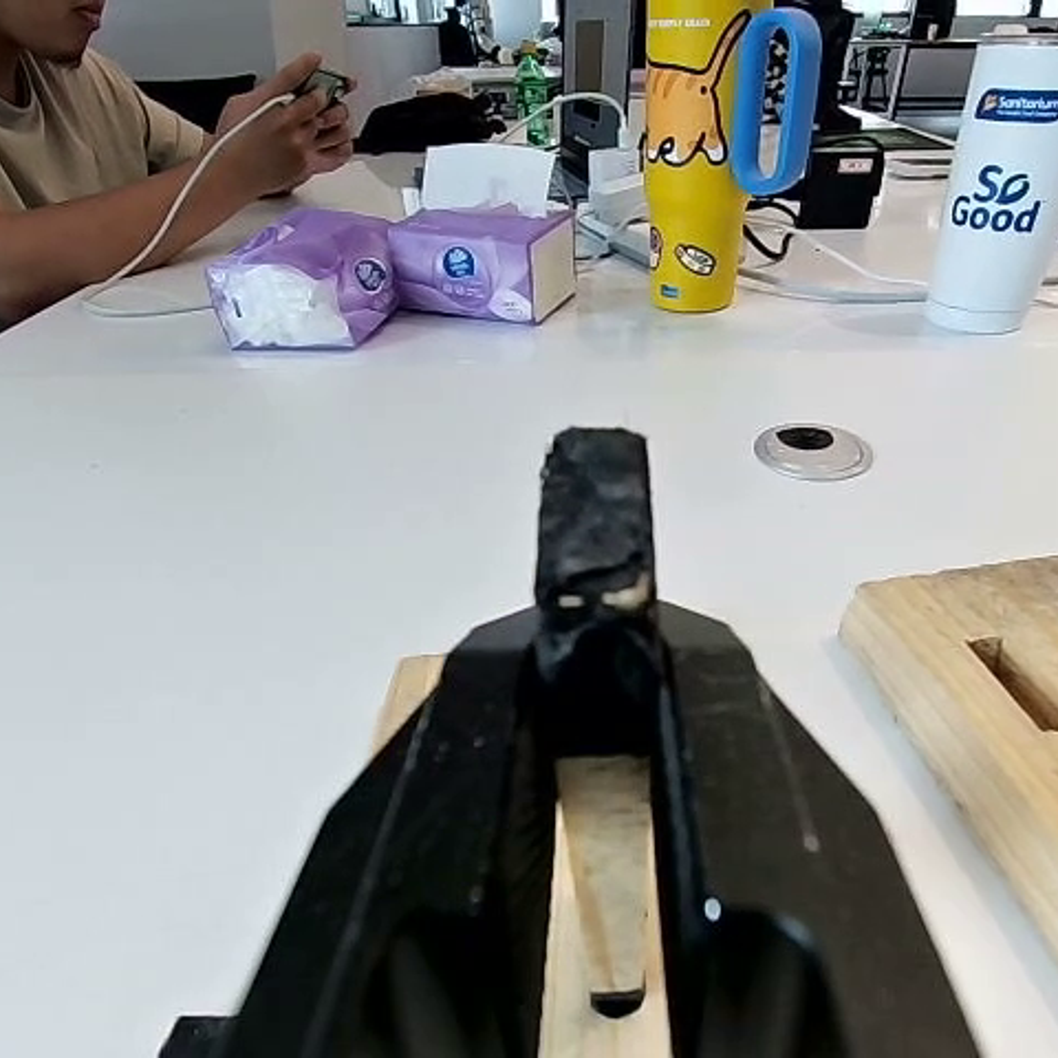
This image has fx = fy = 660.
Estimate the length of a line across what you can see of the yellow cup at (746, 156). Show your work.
True size ≈ 11.5 cm
Opposite edges: (644, 154), (805, 158)
Apparent size = √((805 − 644)² + (158 − 154)²) = 161 px
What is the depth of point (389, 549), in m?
0.287
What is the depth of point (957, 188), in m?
0.447
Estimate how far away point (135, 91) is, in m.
0.902
